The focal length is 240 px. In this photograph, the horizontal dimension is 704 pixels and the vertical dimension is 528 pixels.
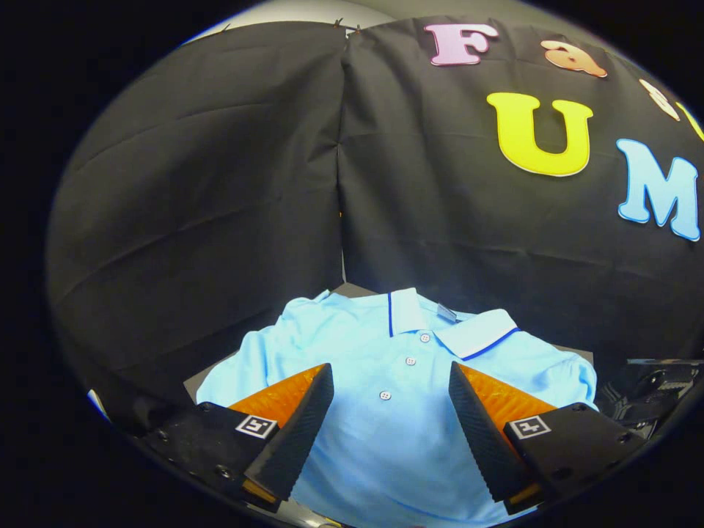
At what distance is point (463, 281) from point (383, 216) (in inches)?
14.15

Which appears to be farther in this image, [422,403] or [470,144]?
[470,144]

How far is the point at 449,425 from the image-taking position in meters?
0.126

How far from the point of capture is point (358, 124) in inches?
26.38

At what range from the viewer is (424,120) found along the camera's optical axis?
58.7 cm

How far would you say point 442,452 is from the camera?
0.107 m

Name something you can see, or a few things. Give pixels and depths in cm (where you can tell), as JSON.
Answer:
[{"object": "white collar", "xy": [468, 334], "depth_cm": 21.7}, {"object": "light blue polo shirt", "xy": [391, 433], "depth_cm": 13.3}, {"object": "black cloth wall", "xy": [215, 191], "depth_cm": 54.4}, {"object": "dark tabletop", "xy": [193, 387]}]

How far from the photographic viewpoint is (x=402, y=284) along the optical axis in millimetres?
820

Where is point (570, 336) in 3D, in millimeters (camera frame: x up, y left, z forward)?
(-287, -731, 530)

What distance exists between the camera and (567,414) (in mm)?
43

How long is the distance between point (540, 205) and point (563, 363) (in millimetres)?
576

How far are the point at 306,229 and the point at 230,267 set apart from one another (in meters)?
0.272

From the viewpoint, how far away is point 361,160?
0.715m

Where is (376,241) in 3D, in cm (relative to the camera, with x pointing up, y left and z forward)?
(8.6, -8.0, 79.9)

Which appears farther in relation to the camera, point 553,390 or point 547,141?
point 547,141

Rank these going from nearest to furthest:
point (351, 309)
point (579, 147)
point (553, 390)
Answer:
point (553, 390)
point (351, 309)
point (579, 147)

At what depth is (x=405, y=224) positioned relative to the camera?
736mm

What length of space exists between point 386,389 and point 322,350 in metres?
0.082
